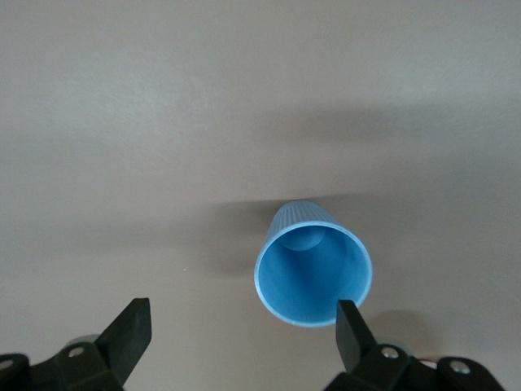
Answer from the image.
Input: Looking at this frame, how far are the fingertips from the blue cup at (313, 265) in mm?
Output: 143
